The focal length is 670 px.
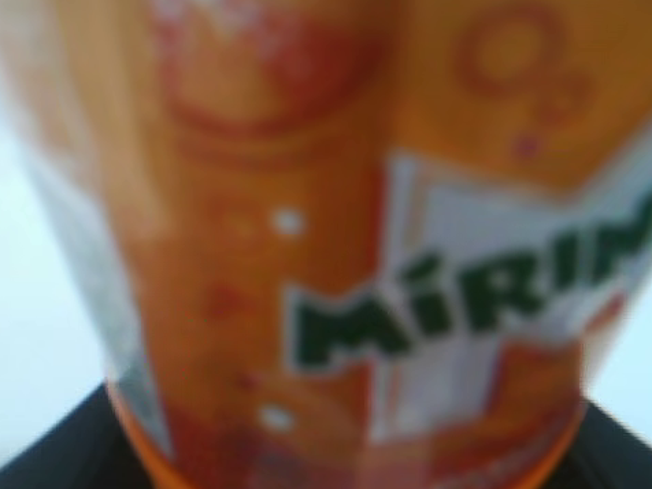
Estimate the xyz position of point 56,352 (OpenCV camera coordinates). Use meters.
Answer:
(-0.067, 0.027, 0.170)

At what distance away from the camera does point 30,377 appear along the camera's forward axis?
0.545 feet

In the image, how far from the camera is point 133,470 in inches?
3.17

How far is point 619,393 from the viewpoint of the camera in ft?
0.628

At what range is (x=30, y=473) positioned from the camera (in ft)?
0.259

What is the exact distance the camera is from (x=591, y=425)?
0.283ft

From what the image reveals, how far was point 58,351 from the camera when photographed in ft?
0.558

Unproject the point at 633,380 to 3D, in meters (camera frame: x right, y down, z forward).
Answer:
(0.086, 0.038, 0.195)

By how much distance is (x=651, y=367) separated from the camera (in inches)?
7.81

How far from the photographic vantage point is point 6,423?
0.159 meters

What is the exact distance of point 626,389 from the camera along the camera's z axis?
19.3cm
